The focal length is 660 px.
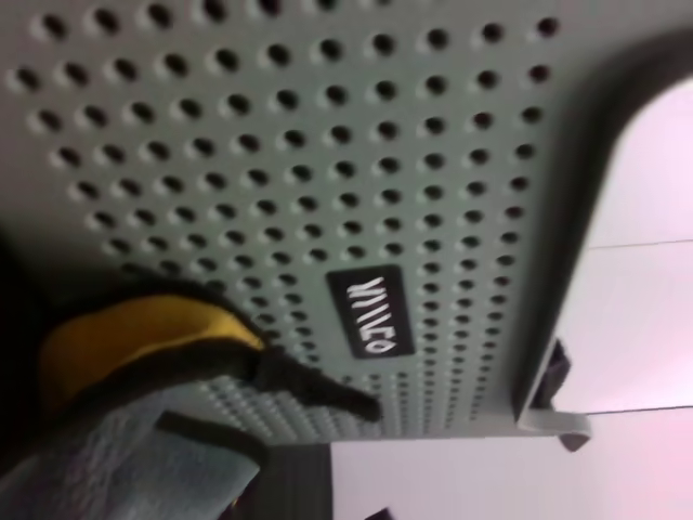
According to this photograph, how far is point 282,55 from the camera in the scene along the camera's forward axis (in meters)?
0.127

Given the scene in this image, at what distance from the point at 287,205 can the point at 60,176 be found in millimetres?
51

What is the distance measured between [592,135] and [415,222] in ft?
0.148

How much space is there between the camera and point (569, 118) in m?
0.138

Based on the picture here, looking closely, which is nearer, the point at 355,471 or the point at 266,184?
the point at 266,184

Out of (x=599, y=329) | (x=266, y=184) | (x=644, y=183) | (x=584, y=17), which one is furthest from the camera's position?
(x=599, y=329)

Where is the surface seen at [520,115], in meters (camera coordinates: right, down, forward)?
(0.037, -0.031, 0.137)

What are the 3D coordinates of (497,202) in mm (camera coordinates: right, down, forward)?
(38, -15, 158)

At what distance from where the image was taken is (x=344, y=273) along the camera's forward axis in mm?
181

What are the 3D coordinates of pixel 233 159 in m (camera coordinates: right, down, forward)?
(-0.023, -0.023, 0.146)

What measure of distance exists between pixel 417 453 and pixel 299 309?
2.319 ft

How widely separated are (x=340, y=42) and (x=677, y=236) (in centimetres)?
56.2

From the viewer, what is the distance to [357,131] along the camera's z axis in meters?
0.140

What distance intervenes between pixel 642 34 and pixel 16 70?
0.118 metres

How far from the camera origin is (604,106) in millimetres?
134

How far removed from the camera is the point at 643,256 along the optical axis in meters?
0.620

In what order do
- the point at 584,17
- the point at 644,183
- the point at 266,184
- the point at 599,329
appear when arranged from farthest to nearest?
the point at 599,329
the point at 644,183
the point at 266,184
the point at 584,17

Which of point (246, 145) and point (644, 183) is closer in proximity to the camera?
point (246, 145)

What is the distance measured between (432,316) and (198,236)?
3.02 inches

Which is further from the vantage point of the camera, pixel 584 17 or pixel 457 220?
pixel 457 220

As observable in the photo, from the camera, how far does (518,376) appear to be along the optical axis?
0.788ft

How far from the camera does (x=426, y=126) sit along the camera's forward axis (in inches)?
5.50

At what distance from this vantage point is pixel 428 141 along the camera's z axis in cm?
14.3
